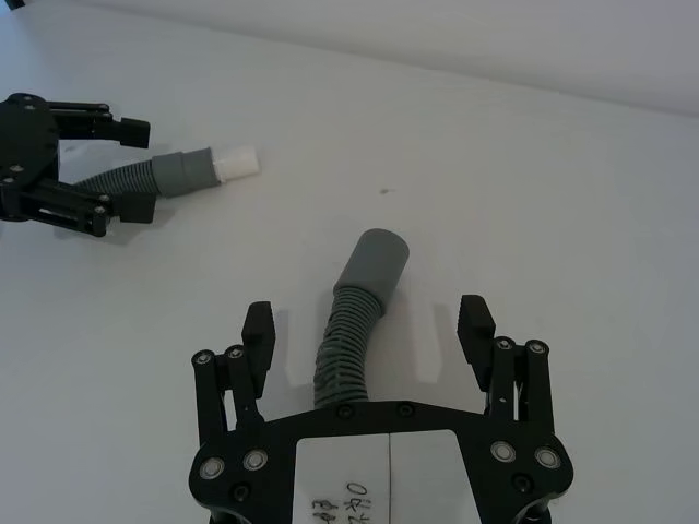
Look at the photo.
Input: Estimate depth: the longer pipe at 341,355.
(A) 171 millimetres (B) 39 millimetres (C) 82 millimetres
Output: A
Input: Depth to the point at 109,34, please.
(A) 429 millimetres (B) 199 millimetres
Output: A
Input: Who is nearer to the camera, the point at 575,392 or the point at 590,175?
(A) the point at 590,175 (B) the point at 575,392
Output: B
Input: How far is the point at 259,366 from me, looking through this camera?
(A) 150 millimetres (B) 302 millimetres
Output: A
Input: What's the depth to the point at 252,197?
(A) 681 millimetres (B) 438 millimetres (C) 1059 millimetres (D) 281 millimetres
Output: D
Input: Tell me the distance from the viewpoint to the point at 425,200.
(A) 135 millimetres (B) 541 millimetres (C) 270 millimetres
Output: C
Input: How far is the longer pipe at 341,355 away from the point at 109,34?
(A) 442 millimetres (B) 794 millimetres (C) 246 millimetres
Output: A
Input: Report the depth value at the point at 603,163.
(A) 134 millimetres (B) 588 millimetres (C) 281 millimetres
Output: C
